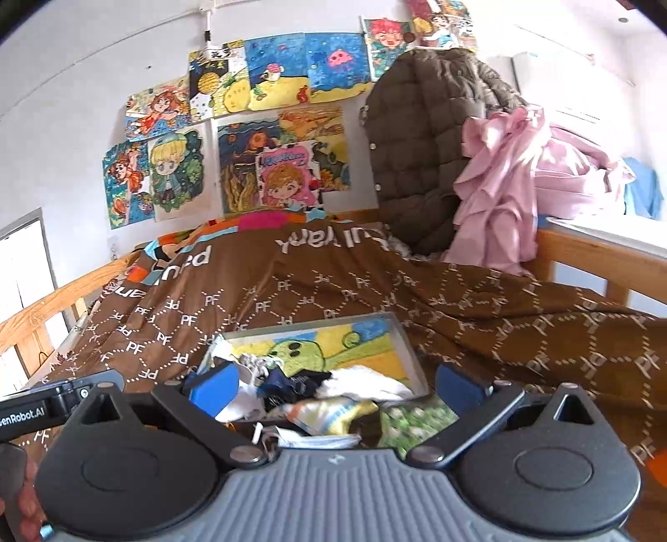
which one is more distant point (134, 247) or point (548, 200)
point (134, 247)
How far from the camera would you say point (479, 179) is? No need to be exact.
25 in
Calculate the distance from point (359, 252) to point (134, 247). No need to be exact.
41 in
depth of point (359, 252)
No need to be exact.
30 in
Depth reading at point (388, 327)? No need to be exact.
23 in
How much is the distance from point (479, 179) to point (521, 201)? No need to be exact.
6 in
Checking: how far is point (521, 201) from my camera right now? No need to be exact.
20 in
